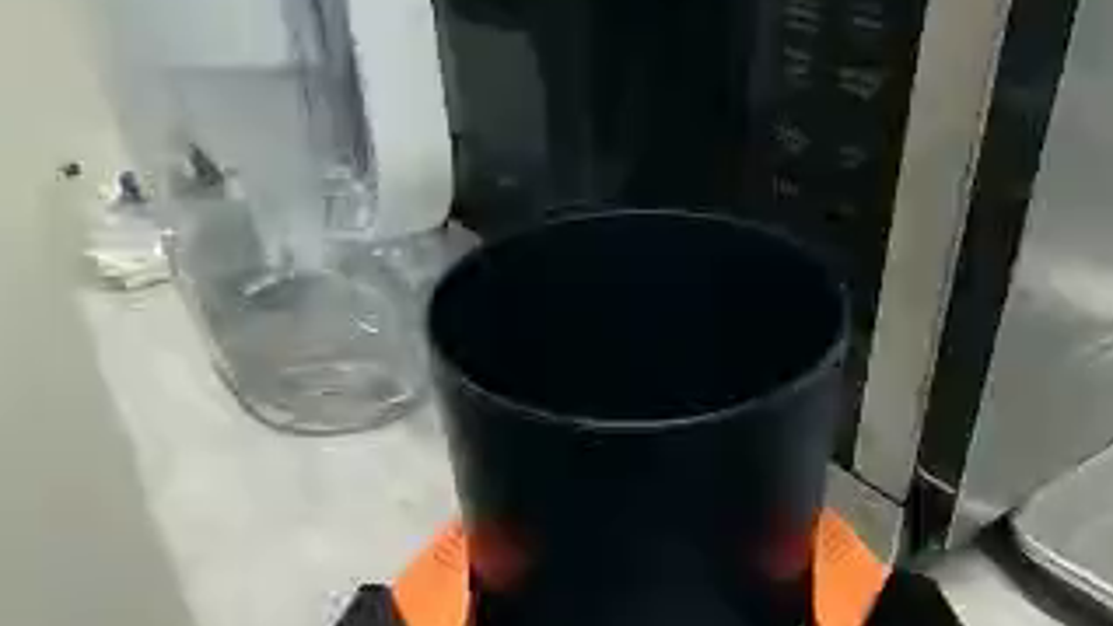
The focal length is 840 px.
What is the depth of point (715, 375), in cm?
17.4
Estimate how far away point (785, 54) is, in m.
0.242
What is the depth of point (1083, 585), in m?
0.291
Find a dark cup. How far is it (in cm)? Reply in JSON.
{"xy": [638, 365], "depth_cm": 17.6}
